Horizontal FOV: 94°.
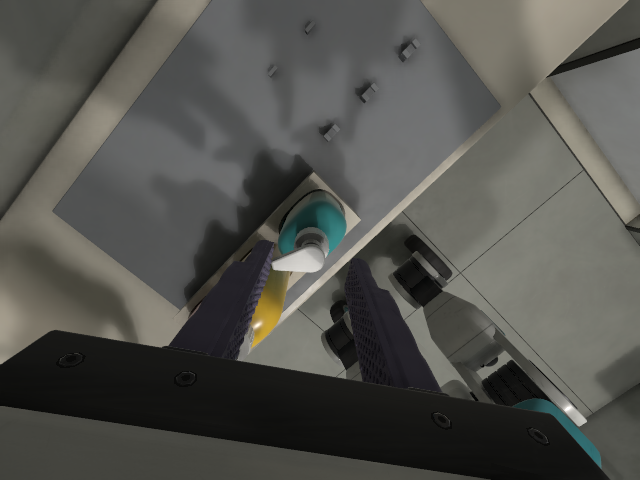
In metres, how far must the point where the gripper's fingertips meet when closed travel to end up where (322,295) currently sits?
1.100

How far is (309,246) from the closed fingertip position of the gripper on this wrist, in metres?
0.015

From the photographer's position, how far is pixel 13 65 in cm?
24.4

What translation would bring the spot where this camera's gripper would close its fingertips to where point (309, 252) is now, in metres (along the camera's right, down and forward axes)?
(-0.001, -0.009, 0.007)

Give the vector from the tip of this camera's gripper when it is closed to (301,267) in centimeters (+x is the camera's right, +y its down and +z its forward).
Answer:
(-0.7, 0.2, 1.0)

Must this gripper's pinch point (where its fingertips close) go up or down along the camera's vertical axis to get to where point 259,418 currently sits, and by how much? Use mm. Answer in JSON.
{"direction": "down", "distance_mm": 18}

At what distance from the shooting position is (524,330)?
1.349 m

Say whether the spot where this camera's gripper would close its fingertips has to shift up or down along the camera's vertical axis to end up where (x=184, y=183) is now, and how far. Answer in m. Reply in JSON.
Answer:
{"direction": "up", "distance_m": 0.084}

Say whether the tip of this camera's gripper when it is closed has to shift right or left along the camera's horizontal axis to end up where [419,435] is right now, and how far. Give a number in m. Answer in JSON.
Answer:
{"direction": "right", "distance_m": 0.028}

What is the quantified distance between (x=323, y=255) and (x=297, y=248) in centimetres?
2.0

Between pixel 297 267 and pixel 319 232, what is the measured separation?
0.127 ft

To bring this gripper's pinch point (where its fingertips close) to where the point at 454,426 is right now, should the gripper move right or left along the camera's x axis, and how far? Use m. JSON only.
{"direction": "right", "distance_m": 0.038}

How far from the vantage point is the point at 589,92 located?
967 millimetres

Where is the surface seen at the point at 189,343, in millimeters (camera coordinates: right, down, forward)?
(-40, 31, 91)

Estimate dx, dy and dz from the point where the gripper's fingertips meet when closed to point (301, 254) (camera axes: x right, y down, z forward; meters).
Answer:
(-0.006, -0.007, 0.007)

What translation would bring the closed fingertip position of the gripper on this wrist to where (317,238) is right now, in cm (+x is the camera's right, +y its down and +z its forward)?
(0.5, -1.9, 3.0)

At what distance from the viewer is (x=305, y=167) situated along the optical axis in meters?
0.347

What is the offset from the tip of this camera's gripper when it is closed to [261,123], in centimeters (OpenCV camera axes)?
(-5.8, -14.7, 12.6)

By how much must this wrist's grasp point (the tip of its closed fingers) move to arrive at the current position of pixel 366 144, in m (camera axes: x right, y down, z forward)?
(0.060, -0.126, 0.134)
